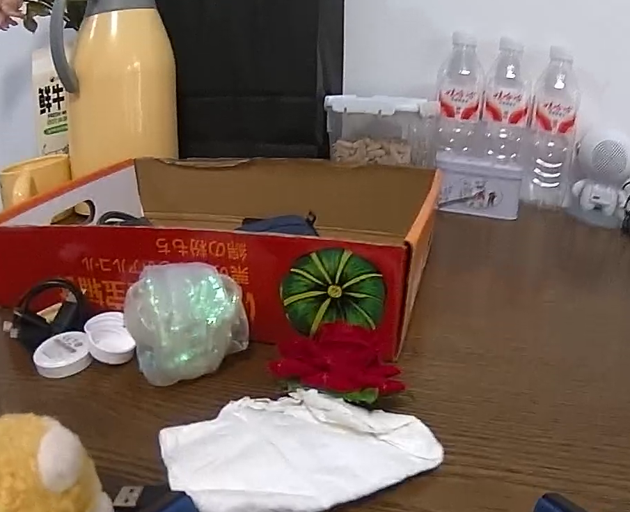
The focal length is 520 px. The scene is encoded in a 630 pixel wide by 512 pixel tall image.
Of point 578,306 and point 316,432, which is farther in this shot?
point 578,306

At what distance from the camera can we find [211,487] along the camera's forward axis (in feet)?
0.552

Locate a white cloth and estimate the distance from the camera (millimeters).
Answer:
(296, 456), 191 millimeters

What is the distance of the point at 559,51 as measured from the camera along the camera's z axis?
59.7 centimetres

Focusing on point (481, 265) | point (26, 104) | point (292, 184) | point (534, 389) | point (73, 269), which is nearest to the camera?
point (534, 389)

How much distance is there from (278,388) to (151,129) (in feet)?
1.421

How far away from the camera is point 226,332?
26.8 cm

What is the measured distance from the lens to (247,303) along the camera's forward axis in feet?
0.985

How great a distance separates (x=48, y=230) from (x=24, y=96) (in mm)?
757

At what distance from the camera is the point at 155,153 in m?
0.603

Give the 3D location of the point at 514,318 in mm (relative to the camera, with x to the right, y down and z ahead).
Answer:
(141, 41, 347)

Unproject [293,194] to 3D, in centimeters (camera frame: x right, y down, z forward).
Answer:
(-2.2, -6.2, 51.5)

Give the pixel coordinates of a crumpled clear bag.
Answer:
(187,322)

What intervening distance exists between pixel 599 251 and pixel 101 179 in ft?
1.739

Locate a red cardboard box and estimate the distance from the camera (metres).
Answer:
(264, 280), 0.292 metres

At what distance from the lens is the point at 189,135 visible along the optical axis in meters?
0.701

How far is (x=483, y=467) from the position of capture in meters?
0.209

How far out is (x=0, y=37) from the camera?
2.812ft

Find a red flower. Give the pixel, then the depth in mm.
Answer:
(337, 363), 237 mm

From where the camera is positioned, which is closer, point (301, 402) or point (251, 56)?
point (301, 402)

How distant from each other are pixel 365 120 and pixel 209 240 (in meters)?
0.367
